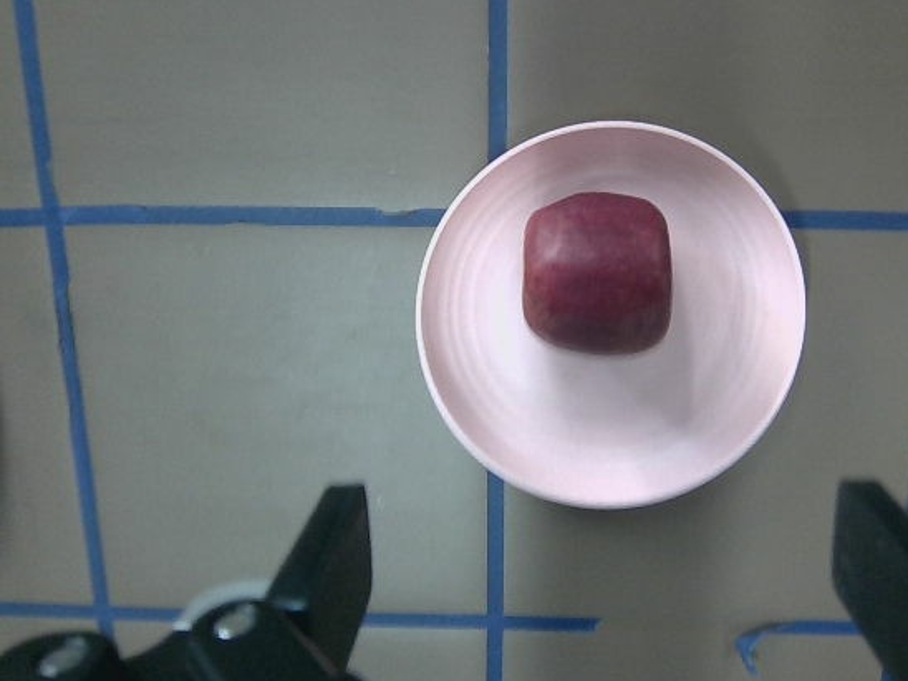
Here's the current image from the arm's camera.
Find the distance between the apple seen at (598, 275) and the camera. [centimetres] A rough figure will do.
33 cm.
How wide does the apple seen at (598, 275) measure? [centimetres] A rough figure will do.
6 cm.
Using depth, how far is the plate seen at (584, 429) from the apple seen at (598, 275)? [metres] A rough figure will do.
0.13 m.
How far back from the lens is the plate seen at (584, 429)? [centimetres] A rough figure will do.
43 cm.
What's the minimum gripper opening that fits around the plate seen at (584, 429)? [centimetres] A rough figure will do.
20 cm.
